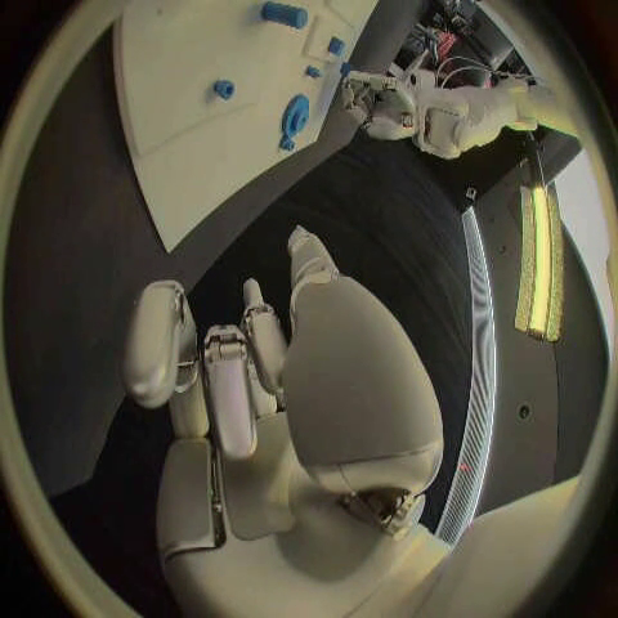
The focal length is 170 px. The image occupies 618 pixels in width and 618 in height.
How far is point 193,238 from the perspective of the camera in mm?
214

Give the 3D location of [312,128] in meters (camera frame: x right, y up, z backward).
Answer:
(0.017, 0.311, -0.300)

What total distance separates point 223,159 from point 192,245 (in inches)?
4.32

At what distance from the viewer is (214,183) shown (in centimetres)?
18.2

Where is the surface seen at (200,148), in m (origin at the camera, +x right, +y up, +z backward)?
(-0.105, 0.129, -0.129)

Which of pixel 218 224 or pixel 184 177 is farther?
pixel 218 224

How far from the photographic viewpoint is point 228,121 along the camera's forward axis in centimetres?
13.6

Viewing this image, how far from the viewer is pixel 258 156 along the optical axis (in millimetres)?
225

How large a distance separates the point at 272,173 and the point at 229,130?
168mm

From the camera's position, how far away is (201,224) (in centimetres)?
21.3

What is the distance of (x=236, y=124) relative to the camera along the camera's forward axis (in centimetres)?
14.7

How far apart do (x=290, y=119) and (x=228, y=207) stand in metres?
0.15

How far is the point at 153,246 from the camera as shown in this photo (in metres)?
0.15

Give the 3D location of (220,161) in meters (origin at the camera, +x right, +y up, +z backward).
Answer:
(-0.100, 0.142, -0.168)

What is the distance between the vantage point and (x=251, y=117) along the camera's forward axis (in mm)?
158

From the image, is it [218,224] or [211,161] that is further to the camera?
[218,224]

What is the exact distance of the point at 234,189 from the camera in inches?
9.07

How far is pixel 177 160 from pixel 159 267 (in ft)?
0.38

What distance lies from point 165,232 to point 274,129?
196mm

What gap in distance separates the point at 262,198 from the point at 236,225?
0.08m
